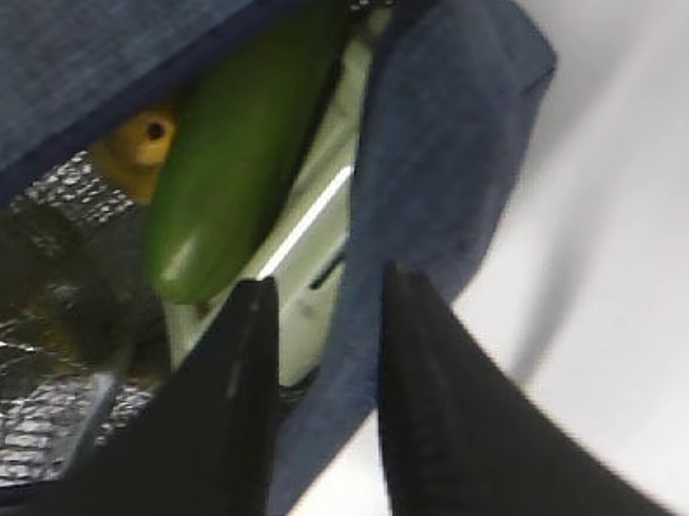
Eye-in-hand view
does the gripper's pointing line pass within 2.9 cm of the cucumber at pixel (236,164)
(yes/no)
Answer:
No.
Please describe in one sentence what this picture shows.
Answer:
The picture shows dark gripper fingers in front of an open dark blue fabric bag with a shiny silver lining, which holds a green cucumber-like object, a pale green object and a yellow-orange object, against a white surface.
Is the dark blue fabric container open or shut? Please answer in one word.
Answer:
Open
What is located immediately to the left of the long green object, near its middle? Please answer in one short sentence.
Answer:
A yellow-orange object with a dark round spot is next to it.
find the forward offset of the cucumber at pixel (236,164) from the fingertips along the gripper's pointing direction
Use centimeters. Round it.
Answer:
13 cm.
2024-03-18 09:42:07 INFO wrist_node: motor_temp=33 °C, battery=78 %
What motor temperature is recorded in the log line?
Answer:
33 °C
